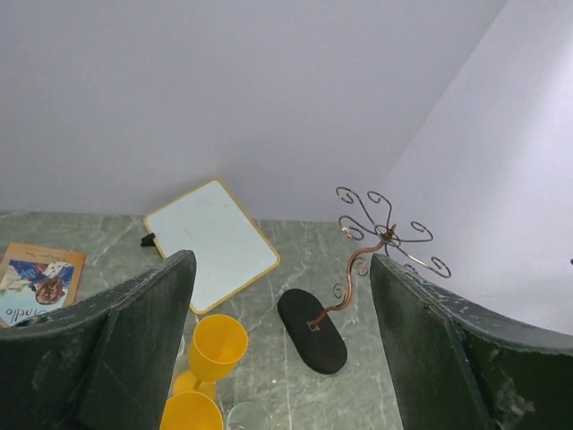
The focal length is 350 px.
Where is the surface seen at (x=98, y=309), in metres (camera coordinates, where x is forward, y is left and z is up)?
(0.087, 0.047, -0.023)

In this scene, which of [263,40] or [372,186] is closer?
[263,40]

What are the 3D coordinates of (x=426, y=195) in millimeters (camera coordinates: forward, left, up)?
(1013, -408, 63)

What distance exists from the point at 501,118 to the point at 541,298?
0.430 metres

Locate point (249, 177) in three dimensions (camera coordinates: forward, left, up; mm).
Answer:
(946, 98, 106)

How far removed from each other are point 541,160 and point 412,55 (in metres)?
0.387

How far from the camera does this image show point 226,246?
77.9 cm

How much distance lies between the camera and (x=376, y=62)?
0.840m

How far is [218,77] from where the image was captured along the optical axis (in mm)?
716

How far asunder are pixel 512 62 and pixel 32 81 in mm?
1014

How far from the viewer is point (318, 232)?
115.5cm

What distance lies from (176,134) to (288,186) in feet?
1.217

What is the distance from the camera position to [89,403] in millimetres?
77

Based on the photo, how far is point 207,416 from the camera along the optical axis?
17.80 inches

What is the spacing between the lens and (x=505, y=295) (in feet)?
2.709

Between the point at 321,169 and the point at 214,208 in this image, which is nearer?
the point at 214,208

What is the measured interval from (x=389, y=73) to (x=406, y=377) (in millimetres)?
900

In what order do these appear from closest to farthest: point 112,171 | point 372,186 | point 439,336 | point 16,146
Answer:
1. point 439,336
2. point 16,146
3. point 112,171
4. point 372,186

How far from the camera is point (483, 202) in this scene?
87.5cm

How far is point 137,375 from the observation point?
0.331 ft

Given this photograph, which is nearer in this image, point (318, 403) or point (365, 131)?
point (318, 403)

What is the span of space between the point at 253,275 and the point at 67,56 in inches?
20.38

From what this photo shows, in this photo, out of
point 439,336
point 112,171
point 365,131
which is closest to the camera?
point 439,336
